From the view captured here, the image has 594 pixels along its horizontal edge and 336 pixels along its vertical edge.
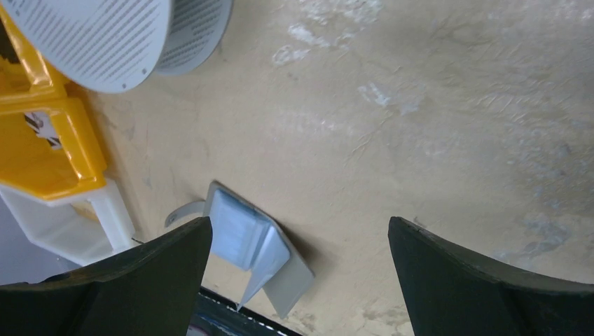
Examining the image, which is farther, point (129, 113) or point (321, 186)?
point (129, 113)

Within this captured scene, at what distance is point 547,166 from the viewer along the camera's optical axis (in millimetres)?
200

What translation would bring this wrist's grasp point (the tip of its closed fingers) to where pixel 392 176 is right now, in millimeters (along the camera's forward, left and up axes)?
(103, -76, 22)

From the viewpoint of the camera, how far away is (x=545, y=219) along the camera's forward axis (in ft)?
0.709

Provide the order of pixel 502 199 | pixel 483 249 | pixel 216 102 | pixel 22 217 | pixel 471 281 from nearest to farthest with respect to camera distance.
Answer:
pixel 471 281
pixel 502 199
pixel 483 249
pixel 216 102
pixel 22 217

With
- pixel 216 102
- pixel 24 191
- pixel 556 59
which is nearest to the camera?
pixel 556 59

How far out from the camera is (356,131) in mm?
245

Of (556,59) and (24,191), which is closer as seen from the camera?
(556,59)

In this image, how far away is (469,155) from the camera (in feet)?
0.712

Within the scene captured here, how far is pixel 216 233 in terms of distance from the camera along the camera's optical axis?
369 millimetres

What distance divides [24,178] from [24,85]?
13.5cm

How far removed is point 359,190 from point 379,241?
0.058m

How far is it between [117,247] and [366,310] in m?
0.367

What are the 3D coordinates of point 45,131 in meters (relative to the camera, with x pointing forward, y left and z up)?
(0.432, 0.371, 0.059)

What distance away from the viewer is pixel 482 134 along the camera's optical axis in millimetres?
207

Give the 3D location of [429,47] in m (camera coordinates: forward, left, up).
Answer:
(0.196, -0.082, 0.081)

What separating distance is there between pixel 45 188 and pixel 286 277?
328 mm

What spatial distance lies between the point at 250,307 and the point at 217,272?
0.242 ft

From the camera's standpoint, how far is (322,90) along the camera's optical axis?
0.241 meters

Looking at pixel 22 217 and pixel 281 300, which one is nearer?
pixel 281 300

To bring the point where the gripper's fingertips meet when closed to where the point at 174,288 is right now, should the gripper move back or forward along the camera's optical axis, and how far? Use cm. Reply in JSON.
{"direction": "back", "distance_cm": 4.4}

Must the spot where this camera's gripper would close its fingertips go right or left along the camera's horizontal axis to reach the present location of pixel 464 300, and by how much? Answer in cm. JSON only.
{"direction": "right", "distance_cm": 4.4}

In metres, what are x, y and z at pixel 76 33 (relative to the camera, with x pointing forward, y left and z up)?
(0.228, 0.172, 0.105)

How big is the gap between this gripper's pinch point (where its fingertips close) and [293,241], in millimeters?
199

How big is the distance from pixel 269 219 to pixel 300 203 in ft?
0.159

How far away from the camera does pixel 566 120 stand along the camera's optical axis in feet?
0.602

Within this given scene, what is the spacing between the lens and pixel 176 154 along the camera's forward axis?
0.354 m
